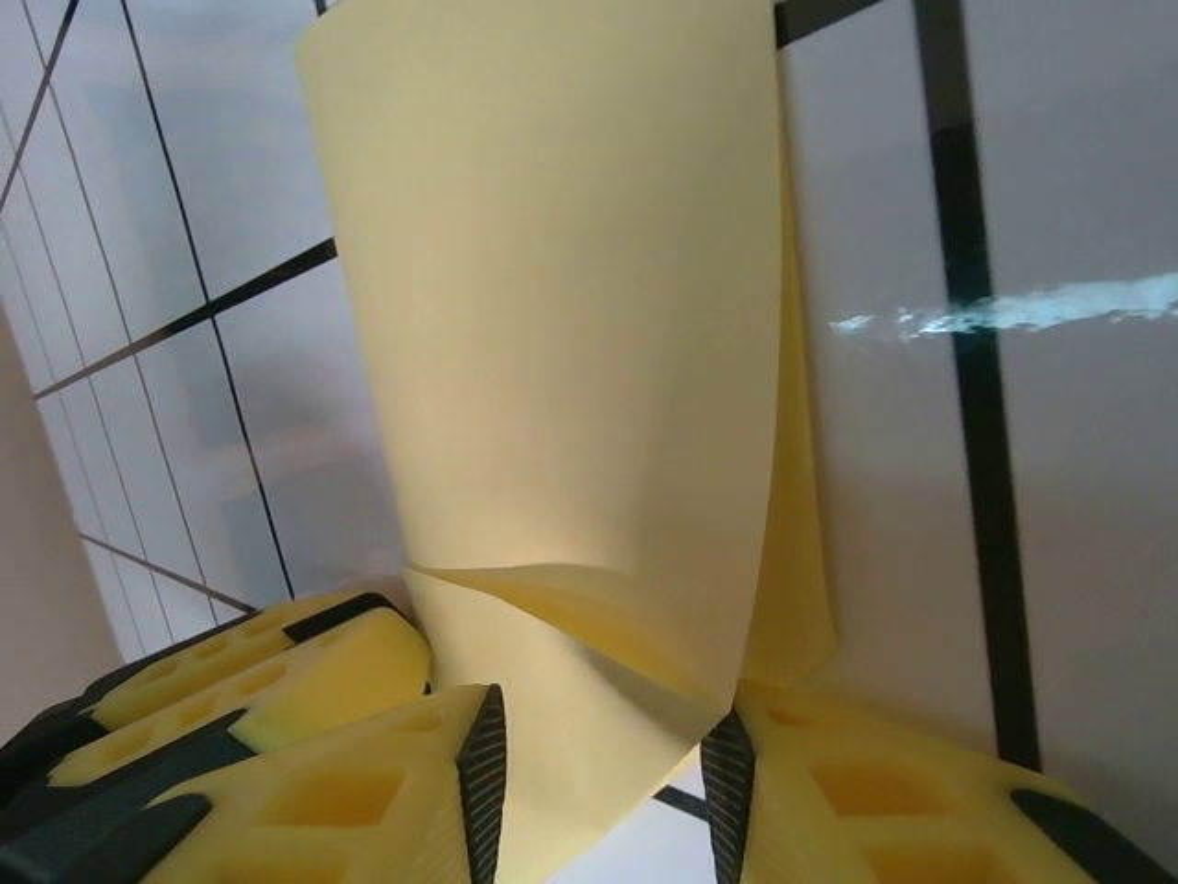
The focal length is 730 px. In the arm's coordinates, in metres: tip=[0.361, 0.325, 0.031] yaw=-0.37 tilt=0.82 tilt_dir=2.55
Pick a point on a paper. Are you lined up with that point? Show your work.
Paper: pixel (554, 174)
Spot straight below the gripper: (668, 676)
Error right in the image ≈ -0.022 m
Error up in the image ≈ 0.068 m
Image right, in the arm's axes = (cos(yaw), sin(yaw)) = (cos(-0.37), sin(-0.37)) = (0.932, -0.362)
Image up, in the arm's axes = (-sin(yaw), cos(yaw)) = (0.362, 0.932)
Move = error right × image right + error up × image up = -0.022 × (0.932, -0.362) + 0.068 × (0.362, 0.932) = (0.004, 0.071) m
New position = tip + move = (0.361, 0.325) + (0.004, 0.071) = (0.365, 0.396) m
Distance to move = √(0.004² + 0.071²) = 0.071 m
Lined up (within 0.02 m)? 0.071 ≥ 0.02, so no
